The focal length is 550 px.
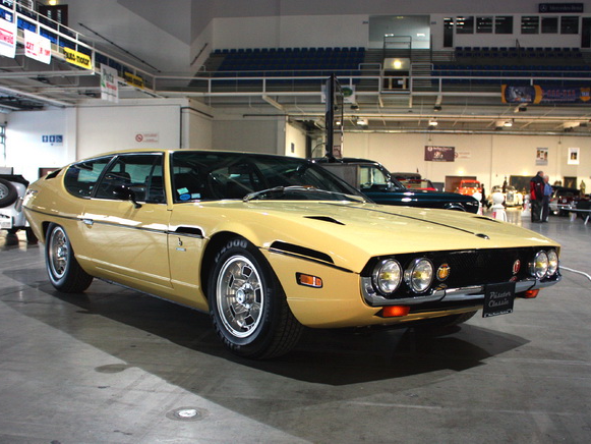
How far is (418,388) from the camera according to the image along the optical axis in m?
2.62

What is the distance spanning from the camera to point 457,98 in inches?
886

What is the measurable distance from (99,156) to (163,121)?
16.9 meters

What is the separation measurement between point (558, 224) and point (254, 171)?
15021mm

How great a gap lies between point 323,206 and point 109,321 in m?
1.72

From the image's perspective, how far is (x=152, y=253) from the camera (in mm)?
3488

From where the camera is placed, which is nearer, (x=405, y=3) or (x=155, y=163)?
(x=155, y=163)

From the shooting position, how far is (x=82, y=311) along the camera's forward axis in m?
4.14

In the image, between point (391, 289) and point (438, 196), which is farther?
point (438, 196)

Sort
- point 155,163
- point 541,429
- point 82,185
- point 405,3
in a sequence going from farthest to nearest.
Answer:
1. point 405,3
2. point 82,185
3. point 155,163
4. point 541,429

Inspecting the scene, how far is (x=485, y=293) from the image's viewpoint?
275 centimetres

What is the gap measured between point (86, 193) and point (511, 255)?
3190 mm

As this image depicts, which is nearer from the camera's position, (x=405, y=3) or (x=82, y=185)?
(x=82, y=185)

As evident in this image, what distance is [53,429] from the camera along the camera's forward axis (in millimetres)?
2123

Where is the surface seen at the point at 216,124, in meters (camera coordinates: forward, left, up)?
(24.18, 3.50, 4.29)

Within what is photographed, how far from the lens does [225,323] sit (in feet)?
10.1

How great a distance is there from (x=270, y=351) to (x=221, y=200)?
1.07m

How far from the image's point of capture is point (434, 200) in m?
8.86

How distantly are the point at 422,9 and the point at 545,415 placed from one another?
2881cm

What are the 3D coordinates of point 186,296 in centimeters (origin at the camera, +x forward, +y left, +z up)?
(328, 65, -45)

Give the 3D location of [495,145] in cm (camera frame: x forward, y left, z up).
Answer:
(3182, -1175, 450)

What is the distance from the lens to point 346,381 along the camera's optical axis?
270 cm

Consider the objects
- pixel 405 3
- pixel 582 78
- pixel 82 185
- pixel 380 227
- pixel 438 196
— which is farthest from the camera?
pixel 405 3
